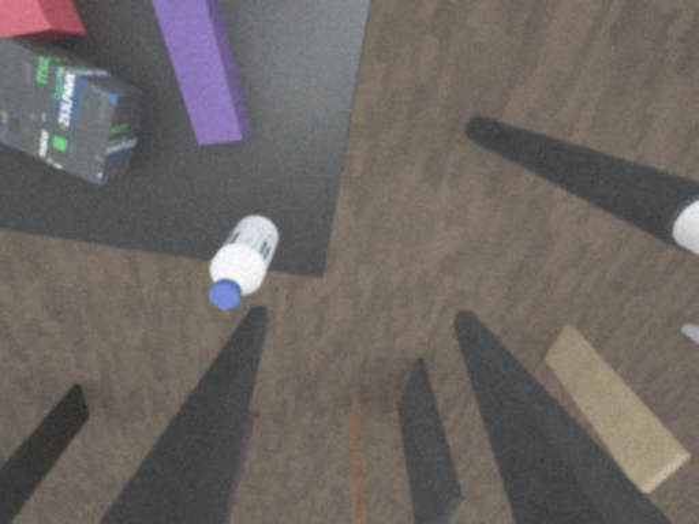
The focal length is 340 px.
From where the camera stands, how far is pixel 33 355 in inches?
68.35

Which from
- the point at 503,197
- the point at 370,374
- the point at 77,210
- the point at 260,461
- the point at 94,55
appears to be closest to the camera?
the point at 94,55

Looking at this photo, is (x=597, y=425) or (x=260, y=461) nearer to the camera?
(x=597, y=425)

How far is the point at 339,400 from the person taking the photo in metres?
1.934

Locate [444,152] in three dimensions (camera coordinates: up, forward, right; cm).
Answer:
(41.3, 126.4, 35.7)

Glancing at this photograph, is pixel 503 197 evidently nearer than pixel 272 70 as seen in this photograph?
No

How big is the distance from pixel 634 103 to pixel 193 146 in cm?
148.9

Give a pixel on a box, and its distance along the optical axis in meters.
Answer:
(67, 109), 0.342 meters

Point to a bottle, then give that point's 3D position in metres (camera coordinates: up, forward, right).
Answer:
(242, 261), at (0.001, 0.368, -0.117)

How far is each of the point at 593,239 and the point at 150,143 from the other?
1660 millimetres

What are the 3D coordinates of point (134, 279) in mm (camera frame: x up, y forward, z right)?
(-77, 1519, -971)

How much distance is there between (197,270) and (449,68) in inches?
50.55

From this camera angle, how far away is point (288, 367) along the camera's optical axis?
1.802m

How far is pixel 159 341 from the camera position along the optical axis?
170.2 centimetres

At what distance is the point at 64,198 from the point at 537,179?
143.6 centimetres

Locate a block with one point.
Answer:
[205, 68]

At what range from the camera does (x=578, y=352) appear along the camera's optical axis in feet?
5.173

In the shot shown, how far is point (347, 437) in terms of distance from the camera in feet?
6.896

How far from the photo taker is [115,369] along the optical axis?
1791mm

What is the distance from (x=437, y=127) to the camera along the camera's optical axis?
1222 millimetres
